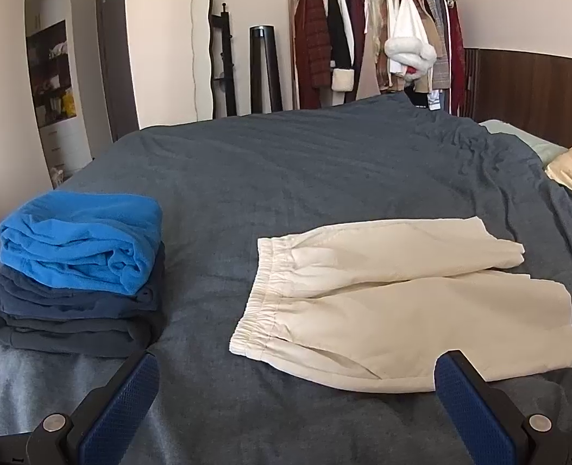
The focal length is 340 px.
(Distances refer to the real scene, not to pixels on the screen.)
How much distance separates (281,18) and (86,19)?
2.613 m

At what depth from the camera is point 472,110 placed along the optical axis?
1.618 meters

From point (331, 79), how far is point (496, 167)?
1.014 m

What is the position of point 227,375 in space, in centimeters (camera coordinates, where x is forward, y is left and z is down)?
(29.3, 5.7, 13.5)

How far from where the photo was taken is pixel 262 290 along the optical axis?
39.9cm

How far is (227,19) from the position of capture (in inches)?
67.77

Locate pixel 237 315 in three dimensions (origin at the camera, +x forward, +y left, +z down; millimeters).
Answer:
(377, 57, 96)

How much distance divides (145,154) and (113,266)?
956 mm

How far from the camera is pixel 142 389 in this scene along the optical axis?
0.090 m

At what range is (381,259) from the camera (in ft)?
1.458

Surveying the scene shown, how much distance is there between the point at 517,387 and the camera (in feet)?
0.774

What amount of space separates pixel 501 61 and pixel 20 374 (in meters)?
1.967

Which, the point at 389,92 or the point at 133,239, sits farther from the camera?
the point at 389,92

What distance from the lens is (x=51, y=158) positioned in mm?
3157

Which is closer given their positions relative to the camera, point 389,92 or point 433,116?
point 433,116

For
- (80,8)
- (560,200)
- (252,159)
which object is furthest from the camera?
(80,8)

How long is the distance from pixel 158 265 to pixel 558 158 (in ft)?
3.368

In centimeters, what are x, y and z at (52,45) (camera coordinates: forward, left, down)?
(268.0, 267.4, -220.6)

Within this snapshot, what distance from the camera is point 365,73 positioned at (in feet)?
5.167

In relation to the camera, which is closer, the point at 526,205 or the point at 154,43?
the point at 526,205

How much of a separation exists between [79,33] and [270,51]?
251.7 centimetres

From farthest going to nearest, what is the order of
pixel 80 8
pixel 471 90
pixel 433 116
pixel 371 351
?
pixel 80 8 > pixel 471 90 > pixel 433 116 > pixel 371 351

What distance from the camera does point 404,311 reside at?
1.083 feet
